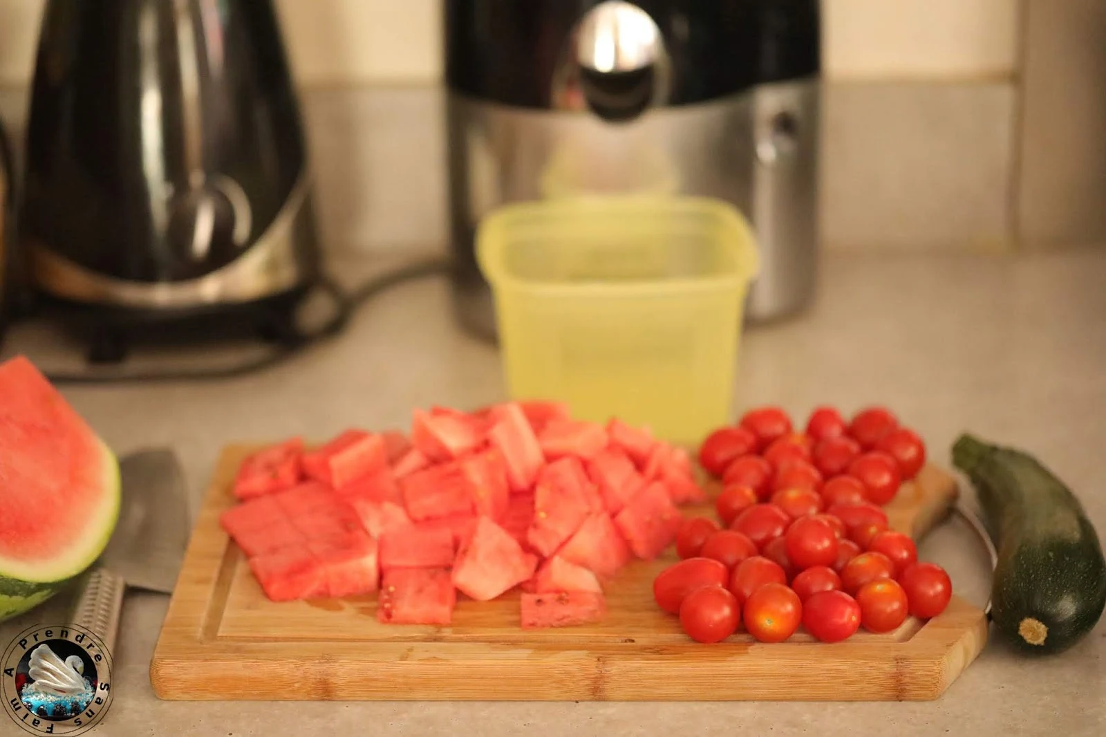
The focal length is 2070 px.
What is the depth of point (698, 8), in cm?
100.9
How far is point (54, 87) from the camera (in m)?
1.012
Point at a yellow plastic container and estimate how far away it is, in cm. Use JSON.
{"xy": [623, 305], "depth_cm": 93.2}
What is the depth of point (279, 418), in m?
1.027
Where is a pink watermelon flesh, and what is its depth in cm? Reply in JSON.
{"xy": [561, 609], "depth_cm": 81.7}
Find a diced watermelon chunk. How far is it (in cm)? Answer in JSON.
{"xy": [558, 505], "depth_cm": 85.3}
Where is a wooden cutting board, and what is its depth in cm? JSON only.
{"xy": [516, 659], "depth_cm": 79.1}
